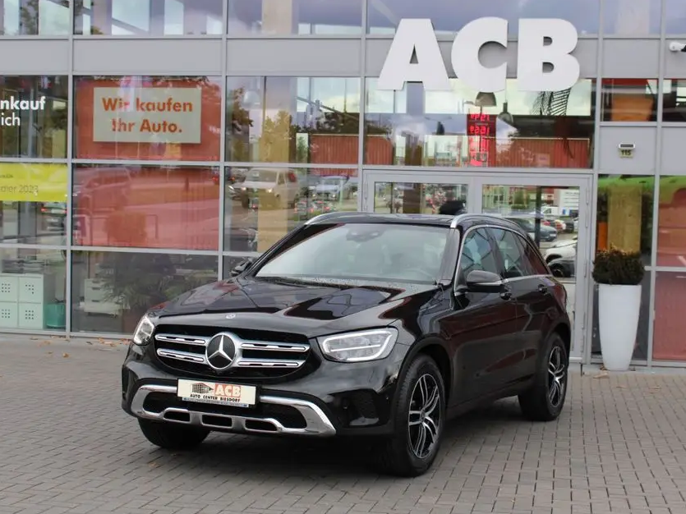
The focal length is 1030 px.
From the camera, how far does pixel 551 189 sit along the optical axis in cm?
1259

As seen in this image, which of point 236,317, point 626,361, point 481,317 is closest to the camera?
point 236,317

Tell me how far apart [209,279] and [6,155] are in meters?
3.28

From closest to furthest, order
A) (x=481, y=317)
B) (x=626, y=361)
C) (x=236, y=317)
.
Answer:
1. (x=236, y=317)
2. (x=481, y=317)
3. (x=626, y=361)

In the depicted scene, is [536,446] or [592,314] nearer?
[536,446]

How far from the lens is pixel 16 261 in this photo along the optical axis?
13912 millimetres

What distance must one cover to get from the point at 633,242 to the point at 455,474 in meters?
6.44

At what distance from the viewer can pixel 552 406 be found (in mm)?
9021

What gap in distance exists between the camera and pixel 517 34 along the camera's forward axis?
12.6 metres

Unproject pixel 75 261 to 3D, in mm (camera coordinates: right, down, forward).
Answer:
(-3576, 61, 13771)

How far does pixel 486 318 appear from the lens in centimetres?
769

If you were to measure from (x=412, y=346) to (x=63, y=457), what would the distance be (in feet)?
8.50

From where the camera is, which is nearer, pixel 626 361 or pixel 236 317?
pixel 236 317

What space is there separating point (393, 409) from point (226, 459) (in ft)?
4.82

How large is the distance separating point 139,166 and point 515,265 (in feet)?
21.4

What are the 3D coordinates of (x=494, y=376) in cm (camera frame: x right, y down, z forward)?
(116, 91, 783)

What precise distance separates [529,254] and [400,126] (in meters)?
4.10

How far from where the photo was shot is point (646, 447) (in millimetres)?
8006

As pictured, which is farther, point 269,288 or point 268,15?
point 268,15

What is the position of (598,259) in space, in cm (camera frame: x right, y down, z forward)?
(301, 2, 1206)

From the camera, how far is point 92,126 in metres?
13.7

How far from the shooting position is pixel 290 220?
43.2ft

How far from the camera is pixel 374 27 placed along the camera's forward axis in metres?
13.0
